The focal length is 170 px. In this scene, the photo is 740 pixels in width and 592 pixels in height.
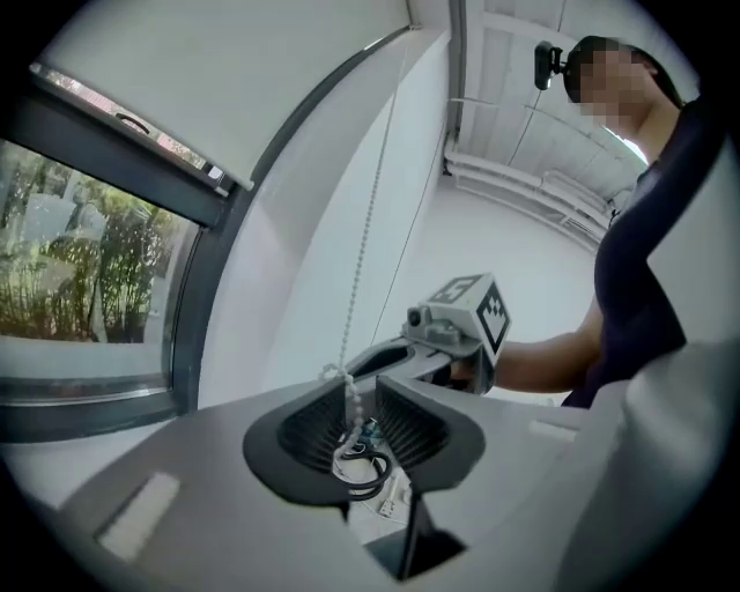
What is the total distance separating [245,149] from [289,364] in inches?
19.30

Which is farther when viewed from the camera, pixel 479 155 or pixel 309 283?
pixel 479 155

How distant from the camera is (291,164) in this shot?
1.069 feet

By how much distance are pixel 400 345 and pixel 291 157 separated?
453mm

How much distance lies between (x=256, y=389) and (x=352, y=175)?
0.447 metres

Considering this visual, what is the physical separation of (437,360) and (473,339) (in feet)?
0.121

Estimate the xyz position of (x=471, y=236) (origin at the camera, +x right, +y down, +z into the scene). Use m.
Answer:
(1.118, -0.595, 1.642)

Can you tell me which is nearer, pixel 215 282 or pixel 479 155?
pixel 215 282

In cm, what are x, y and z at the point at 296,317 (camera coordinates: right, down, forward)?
(-12.5, 4.5, 30.3)

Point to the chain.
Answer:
(355,405)

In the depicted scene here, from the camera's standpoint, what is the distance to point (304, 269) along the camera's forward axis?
28.3cm

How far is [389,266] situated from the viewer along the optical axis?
0.832 meters

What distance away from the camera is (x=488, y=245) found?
159.2 cm

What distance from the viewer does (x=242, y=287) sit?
12.40 inches

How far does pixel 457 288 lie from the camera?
174mm

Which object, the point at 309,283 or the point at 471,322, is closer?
the point at 471,322

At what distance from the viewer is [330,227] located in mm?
299

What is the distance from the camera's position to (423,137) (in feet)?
2.042
